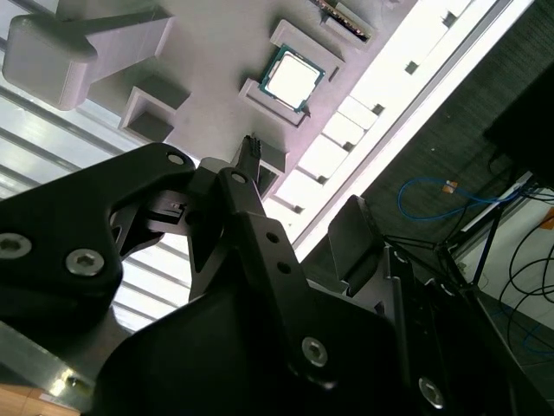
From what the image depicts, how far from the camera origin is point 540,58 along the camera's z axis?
102.5cm

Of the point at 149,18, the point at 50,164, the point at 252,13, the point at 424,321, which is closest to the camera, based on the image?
the point at 424,321

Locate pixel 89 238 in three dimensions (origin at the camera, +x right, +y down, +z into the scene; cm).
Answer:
(-3.9, 0.7, 7.1)

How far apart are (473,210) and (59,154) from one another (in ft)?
4.48

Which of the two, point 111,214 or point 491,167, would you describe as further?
point 491,167

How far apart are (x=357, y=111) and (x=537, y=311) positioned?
164.4cm

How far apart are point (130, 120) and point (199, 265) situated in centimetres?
19.2

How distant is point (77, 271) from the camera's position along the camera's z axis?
0.06m

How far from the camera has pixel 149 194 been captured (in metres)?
0.10

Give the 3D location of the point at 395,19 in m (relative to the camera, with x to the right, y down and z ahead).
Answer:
(0.086, -0.135, 0.247)

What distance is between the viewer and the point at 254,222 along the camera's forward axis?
0.09 metres

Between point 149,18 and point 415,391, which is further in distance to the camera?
point 149,18

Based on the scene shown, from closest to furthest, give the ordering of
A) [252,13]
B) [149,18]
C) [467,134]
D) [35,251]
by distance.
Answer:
[35,251], [149,18], [252,13], [467,134]

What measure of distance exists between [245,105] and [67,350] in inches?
9.78

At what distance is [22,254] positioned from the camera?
0.06 metres

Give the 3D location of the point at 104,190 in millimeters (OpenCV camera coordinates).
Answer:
(-42, -4, 84)

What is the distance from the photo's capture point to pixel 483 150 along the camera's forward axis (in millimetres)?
1191

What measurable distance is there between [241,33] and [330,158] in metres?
0.13

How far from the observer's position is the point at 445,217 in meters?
1.34

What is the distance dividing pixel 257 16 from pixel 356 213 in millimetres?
178

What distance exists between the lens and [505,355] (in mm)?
94

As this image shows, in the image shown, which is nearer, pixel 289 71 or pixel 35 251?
pixel 35 251

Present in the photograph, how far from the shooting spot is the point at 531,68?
104.1 centimetres
